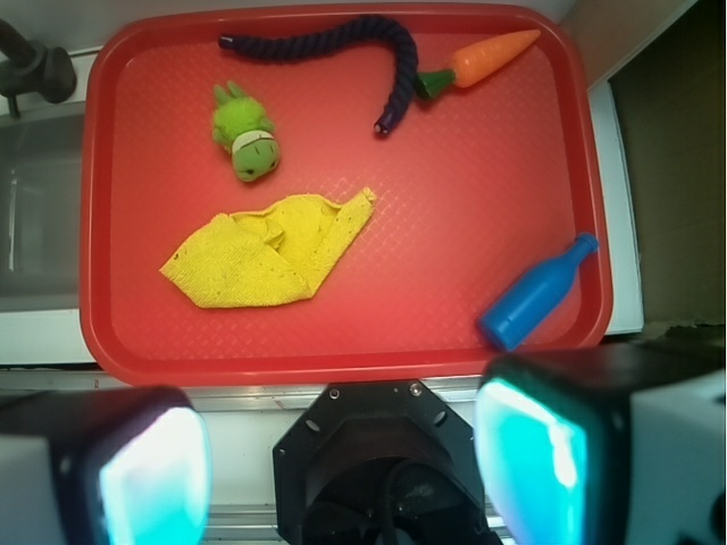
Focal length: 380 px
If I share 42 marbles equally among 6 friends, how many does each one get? Each friend gets 7 marbles.
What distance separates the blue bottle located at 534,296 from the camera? 0.281 m.
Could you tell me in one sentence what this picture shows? A red tray seen from above holds several small items, including toys and a cloth, with parts of a robot gripper visible at the bottom.
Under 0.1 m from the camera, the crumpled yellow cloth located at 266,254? No.
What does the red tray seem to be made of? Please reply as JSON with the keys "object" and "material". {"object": "red tray", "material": "plastic"}
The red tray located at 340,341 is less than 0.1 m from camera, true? No.
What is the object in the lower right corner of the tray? A blue bottle
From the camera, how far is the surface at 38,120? 0.325 m.
